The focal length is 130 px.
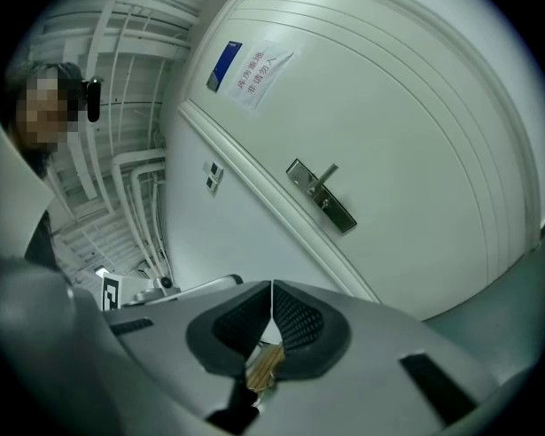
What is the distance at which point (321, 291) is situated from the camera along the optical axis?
0.083 metres

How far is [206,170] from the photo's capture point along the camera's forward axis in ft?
2.534

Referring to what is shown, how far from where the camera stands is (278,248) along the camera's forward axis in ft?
2.281

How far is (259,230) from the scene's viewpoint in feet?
2.367

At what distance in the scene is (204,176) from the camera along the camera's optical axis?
0.807 metres

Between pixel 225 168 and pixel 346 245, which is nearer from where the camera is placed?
pixel 346 245

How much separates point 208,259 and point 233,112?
1.280 m

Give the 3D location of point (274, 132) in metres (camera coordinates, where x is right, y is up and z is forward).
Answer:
(0.007, 0.336, 0.472)

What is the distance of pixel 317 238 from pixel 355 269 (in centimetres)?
22.9

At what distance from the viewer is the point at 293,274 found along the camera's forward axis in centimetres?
71.3

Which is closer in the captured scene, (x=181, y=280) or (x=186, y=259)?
(x=186, y=259)

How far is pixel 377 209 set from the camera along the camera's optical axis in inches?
15.37

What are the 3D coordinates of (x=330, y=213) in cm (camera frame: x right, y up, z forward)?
(21.6, 1.8, 47.8)

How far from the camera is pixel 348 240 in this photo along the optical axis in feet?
1.602

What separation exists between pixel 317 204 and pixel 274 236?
288mm

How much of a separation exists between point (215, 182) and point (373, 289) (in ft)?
3.339

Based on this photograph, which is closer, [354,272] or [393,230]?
[393,230]

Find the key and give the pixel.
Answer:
[265, 366]
